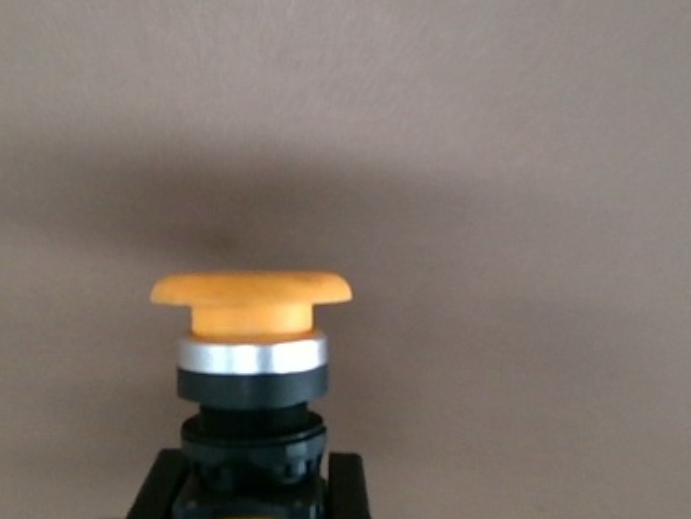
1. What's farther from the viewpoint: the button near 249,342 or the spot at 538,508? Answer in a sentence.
Between the button near 249,342 and the spot at 538,508, the object deeper in the scene is the spot at 538,508.
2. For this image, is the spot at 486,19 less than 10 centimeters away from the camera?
no
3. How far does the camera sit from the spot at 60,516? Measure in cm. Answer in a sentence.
The estimated depth of the spot at 60,516 from the camera is 25.6 centimeters.
